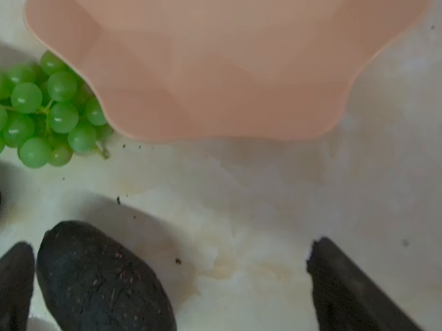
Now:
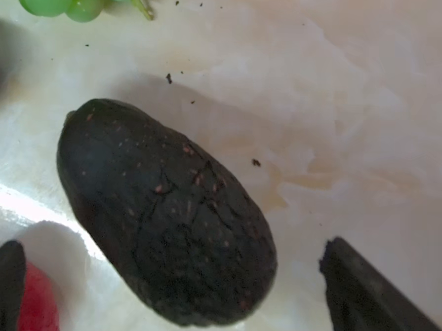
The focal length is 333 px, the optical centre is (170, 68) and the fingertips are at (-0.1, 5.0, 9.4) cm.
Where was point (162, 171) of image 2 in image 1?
[98, 271]
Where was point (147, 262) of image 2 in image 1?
out of view
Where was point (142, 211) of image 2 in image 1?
[84, 300]
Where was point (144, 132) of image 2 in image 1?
[91, 243]
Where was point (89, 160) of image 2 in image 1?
[55, 264]
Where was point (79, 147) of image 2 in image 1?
[50, 256]
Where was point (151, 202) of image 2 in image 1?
[89, 293]
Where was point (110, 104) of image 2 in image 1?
[72, 225]
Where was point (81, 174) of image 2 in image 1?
[49, 275]
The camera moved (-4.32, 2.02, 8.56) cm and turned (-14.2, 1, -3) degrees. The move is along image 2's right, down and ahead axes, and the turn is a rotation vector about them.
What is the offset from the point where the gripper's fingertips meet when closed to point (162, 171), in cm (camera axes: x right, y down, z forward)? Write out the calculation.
Same point in image 1: (98, 271)
Lens distortion: small
Without the rotation = (98, 271) rotated by (14.2, -1, 3) degrees = (92, 168)
Shift in x = 92 - 162 = -70 px
Pixels from centre = 92 - 170 = -78 px
Depth = (focal length · move right - pixels from centre · move ahead) / shift = (333 · (-4.32) - (-78) · 8.56) / (-70) = (-1438.56 - (-667.68)) / (-70) = -770.88 / (-70) = 11.0 cm
Right of the camera ≈ -0.3 cm
Down from the camera ≈ 3.2 cm
From the fingertips = (right, down, depth) - fingertips = (-0.3, 3.2, 11.0) - (-0.1, 5.0, 9.4) = (-0.2, -1.8, 1.6) cm
Would closing now pinch that exact spot? no
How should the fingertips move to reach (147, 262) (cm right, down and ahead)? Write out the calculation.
Same point in image 1: out of view, so can't triangulate
Depth ≈ 10.7 cm
Right of the camera ≈ -0.7 cm
Down from the camera ≈ 5.8 cm
From the fingertips = (right, down, depth) - fingertips = (-0.7, 5.8, 10.7) - (-0.1, 5.0, 9.4) = (-0.6, 0.8, 1.3) cm
Would closing now pinch that exact spot? maybe
